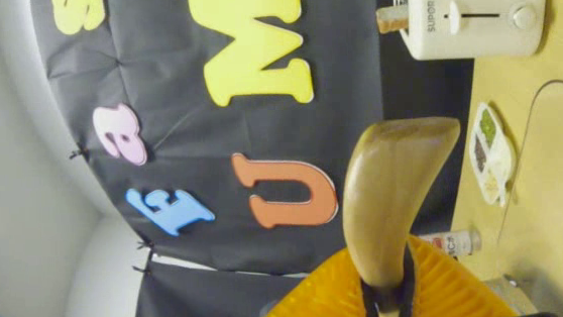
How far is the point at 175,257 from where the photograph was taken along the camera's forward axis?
1336 millimetres

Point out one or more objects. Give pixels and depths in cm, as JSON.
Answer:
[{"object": "wooden spoon", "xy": [390, 193], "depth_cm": 9.0}]

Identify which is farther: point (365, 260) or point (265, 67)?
point (265, 67)

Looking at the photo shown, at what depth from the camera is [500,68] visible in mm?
407

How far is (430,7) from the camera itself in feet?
0.868

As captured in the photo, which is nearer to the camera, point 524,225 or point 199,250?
point 524,225

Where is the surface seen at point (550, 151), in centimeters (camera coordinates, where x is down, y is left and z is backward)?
(0.4, -32.2, -29.6)

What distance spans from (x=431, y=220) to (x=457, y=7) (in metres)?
0.751

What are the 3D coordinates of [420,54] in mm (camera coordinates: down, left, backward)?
(-129, -149, -312)

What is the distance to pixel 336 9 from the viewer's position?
1.955 ft

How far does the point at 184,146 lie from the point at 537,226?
0.917 metres

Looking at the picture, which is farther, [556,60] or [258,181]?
[258,181]

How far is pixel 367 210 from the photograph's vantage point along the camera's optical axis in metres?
0.093

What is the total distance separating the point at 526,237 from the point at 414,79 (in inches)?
17.45

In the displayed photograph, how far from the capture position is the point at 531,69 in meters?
0.312

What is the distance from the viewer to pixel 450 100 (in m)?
0.643

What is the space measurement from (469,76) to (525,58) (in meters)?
0.291

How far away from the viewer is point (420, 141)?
0.084 meters
